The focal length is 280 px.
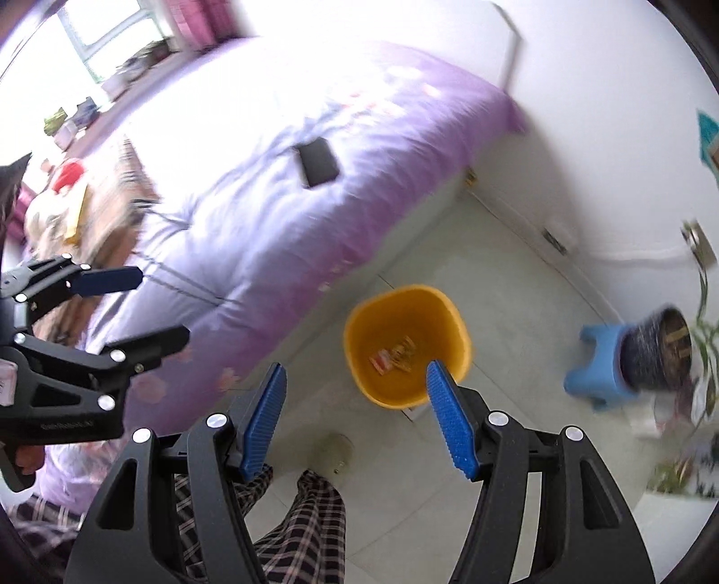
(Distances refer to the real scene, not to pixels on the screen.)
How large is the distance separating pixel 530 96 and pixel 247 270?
2.759 feet

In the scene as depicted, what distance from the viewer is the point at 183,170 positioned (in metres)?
0.607

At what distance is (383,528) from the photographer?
0.648 meters

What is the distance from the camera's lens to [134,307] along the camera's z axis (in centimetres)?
44.4

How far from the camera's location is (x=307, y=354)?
0.871m

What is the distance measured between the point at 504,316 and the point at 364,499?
758mm

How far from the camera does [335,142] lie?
530mm

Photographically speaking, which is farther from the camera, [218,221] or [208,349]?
[218,221]

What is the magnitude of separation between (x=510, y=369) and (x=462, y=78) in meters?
0.908

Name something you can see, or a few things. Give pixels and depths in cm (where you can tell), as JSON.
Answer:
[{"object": "bin", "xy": [360, 324], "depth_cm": 55.7}, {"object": "potted plant", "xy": [656, 351]}, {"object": "scraps", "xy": [396, 357], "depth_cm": 68.3}, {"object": "blue stool", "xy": [598, 360]}]

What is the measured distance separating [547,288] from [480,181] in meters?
0.480

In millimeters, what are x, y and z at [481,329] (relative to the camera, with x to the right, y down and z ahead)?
(409, 111, 847)

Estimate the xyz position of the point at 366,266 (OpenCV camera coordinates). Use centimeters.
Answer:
(2.5, -8.6, 81.3)

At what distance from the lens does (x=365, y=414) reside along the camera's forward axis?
0.792 meters

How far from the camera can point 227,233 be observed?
475 millimetres

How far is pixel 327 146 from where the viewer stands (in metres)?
0.530

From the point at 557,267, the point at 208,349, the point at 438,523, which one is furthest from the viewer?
the point at 557,267

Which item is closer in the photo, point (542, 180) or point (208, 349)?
point (208, 349)
